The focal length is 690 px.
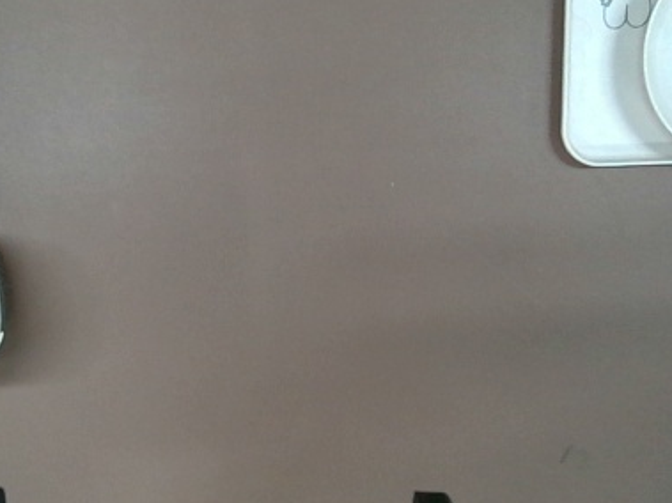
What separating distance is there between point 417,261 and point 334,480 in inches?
9.09

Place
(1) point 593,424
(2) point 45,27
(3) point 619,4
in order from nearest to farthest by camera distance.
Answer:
(2) point 45,27 → (3) point 619,4 → (1) point 593,424

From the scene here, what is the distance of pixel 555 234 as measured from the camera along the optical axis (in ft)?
2.20

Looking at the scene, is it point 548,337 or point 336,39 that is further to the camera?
point 548,337

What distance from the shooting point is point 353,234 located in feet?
2.13

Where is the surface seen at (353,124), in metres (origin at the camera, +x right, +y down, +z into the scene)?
(0.014, -0.115, 0.637)

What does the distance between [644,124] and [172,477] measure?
0.55 m

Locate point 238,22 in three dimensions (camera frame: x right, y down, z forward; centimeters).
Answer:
(-8.8, -20.5, 61.4)

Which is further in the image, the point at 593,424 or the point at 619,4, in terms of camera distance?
the point at 593,424

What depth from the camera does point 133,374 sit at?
0.64 meters

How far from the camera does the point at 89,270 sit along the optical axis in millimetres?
624

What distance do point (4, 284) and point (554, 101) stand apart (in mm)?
537

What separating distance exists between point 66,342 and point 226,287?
162 mm

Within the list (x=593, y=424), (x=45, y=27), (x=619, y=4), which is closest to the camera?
(x=45, y=27)

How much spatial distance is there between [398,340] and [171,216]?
9.63 inches

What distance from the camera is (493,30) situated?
0.64 m

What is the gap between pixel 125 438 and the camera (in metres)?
0.65

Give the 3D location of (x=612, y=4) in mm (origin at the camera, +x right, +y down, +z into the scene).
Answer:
(243, -219, 648)

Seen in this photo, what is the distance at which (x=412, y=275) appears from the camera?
2.165 feet

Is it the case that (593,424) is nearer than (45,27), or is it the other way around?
(45,27)

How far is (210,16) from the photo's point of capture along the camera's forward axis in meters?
0.61

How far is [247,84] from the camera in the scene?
621mm

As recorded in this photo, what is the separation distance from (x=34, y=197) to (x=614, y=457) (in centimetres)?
61.4
